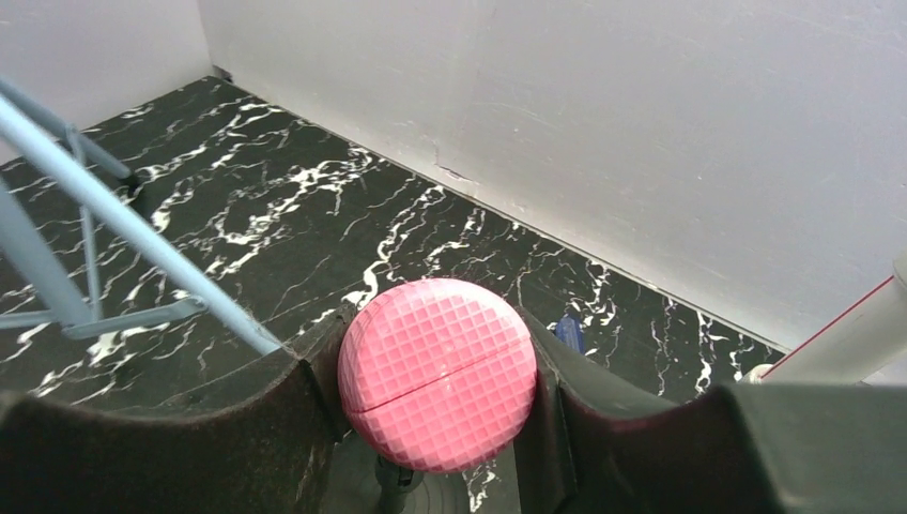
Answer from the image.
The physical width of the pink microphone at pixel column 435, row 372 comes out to 4 cm.
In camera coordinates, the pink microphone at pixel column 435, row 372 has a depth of 10 cm.
